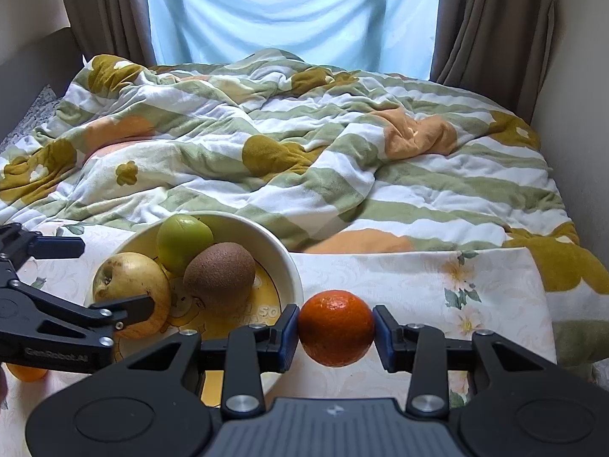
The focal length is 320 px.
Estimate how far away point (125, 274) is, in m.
0.198
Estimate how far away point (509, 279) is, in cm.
27.3
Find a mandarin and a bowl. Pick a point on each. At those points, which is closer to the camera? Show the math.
Mandarin: pixel (336, 333), depth ≈ 11.8 cm
Bowl: pixel (287, 256), depth ≈ 25.1 cm
Compare the depths: 11.8 < 25.1
Closer to the camera: mandarin
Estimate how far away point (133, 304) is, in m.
0.166
